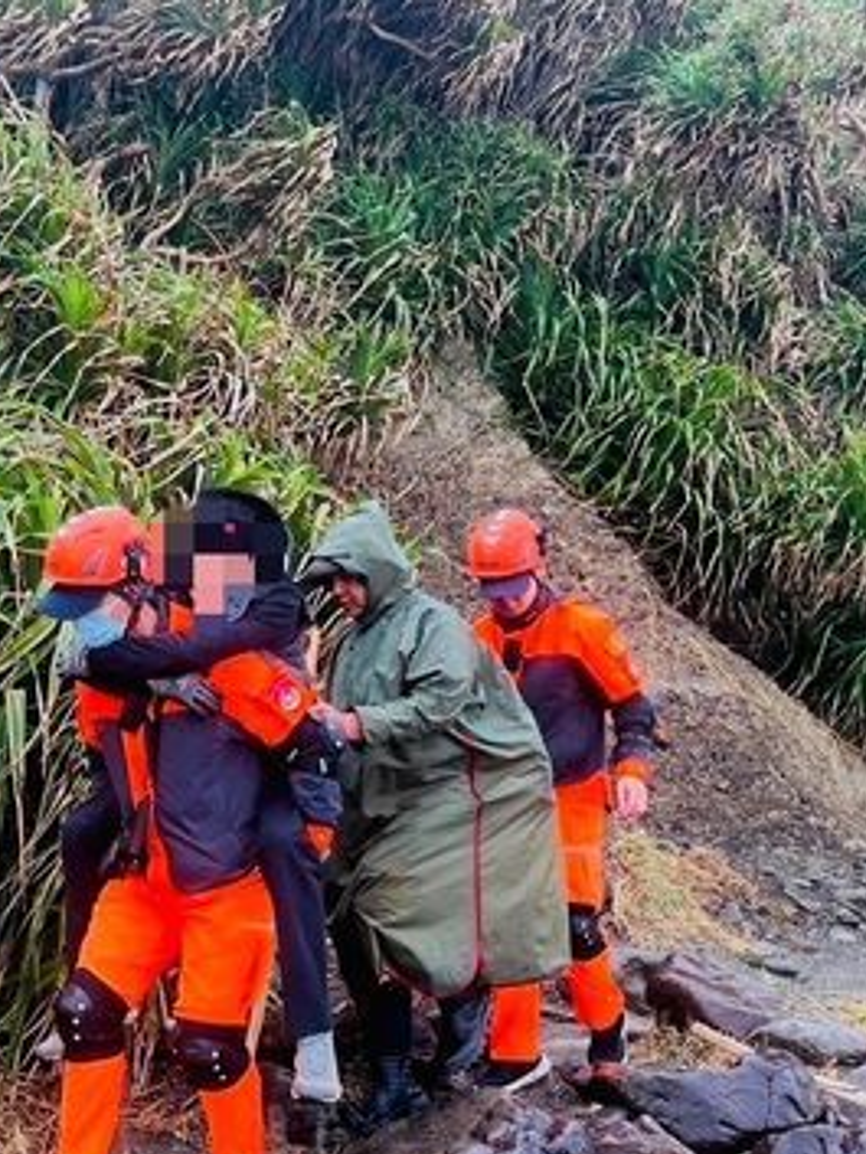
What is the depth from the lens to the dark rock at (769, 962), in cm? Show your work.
Opposite edges: (743, 952), (804, 976)
Actual size across the view ≈ 26.5 cm
Apparent size = √((804 - 743)² + (976 - 952)²) = 66 px
Focal length ≈ 1640 px
Depth = focal length × actual size / apparent size = 1640 × 26.5 / 66 = 658.5 cm
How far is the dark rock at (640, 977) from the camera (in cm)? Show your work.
Opposite edges: (640, 948), (640, 1011)
Actual size across the view ≈ 22.6 cm
Apparent size = 1011 - 948 = 63 px
Depth = focal length × actual size / apparent size = 1640 × 22.6 / 63 = 588.3 cm
